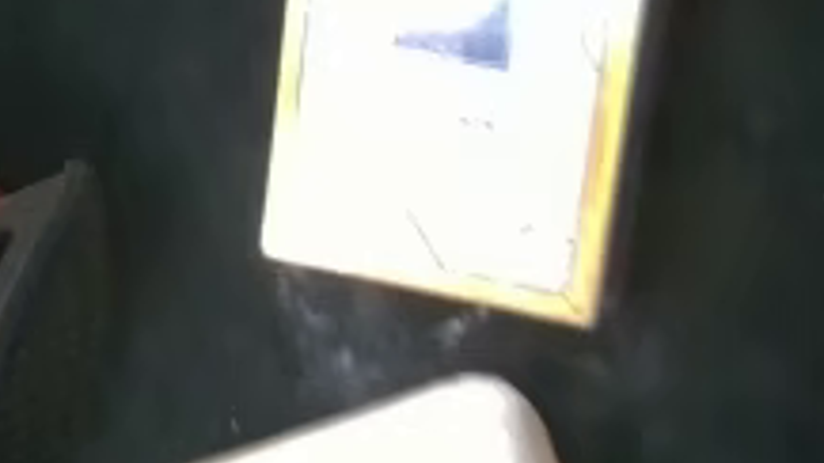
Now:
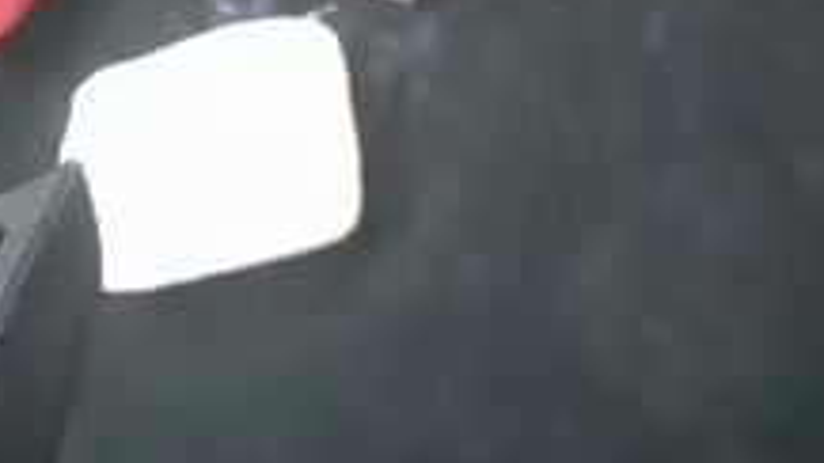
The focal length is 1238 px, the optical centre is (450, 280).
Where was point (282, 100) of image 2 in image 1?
out of view
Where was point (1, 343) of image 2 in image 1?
on the gripper
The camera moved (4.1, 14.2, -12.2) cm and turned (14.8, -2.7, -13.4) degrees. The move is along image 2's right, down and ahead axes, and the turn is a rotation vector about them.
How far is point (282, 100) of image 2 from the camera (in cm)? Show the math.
Match in image 1: out of view, so can't triangulate
Depth by eye ≈ 32.4 cm
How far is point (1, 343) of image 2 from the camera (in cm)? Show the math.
Match in image 1: it moves with the camera, so can't triangulate
Depth by eye ≈ 10.1 cm
